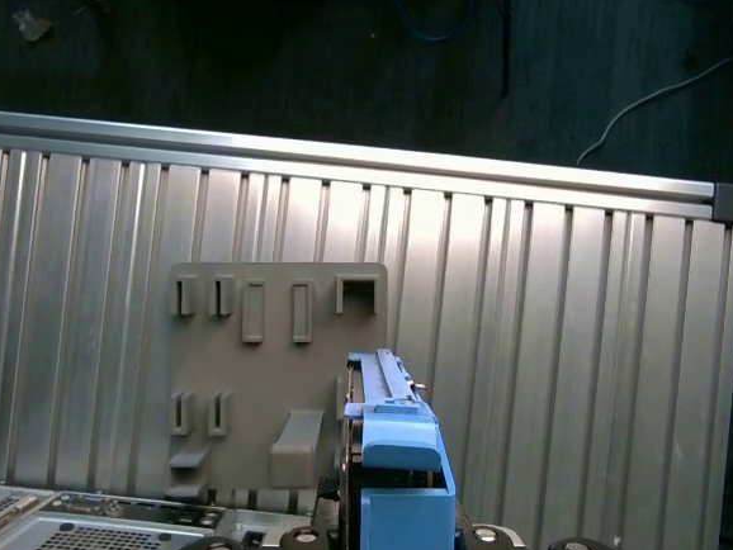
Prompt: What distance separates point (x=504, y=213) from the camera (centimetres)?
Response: 49.5 cm

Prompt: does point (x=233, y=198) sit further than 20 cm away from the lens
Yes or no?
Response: Yes

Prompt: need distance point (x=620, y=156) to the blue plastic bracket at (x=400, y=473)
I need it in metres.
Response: 1.415 m

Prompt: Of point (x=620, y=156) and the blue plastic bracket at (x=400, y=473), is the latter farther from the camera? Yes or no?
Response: No

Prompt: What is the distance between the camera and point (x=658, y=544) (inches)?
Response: 19.1 in

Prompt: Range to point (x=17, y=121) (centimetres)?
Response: 48.2 cm

